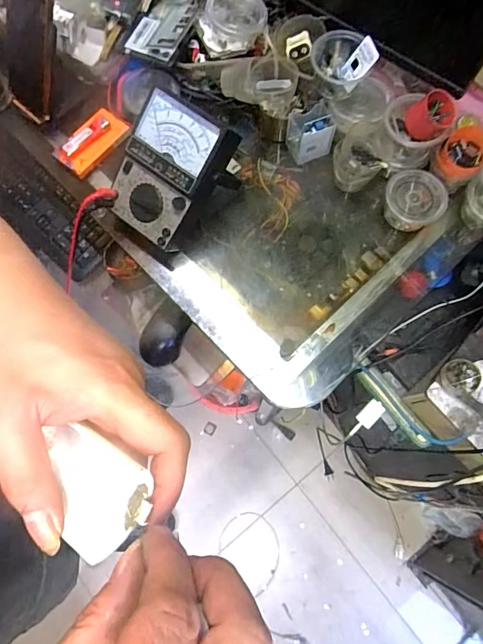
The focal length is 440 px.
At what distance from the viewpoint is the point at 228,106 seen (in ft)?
2.121

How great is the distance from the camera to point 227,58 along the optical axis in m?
0.609

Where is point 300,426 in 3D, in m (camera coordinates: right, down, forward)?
(0.182, 0.322, 1.338)

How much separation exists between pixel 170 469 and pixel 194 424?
1128mm

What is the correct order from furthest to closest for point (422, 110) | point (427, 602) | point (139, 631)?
point (427, 602) > point (422, 110) > point (139, 631)

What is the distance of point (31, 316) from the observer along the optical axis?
21.3 centimetres

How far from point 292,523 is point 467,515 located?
46.9cm

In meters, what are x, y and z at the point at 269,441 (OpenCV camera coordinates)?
(0.084, 0.360, 1.307)

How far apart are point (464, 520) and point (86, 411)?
1.268 meters

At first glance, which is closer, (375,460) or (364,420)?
(364,420)

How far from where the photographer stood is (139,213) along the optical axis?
55.7 cm

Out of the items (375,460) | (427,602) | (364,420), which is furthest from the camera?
(427,602)

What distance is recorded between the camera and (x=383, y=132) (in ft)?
1.883

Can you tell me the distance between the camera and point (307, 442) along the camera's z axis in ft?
4.359

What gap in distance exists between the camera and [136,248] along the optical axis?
584 millimetres

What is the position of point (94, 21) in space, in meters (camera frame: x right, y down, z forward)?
(-0.214, -0.437, 0.634)

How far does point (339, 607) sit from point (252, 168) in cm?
119.2

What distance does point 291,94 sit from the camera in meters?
0.599

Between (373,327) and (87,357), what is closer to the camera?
(87,357)

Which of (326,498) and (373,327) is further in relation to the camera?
(326,498)

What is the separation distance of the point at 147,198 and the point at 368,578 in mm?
1210

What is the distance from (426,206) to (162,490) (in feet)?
1.712

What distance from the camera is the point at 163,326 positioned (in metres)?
0.657
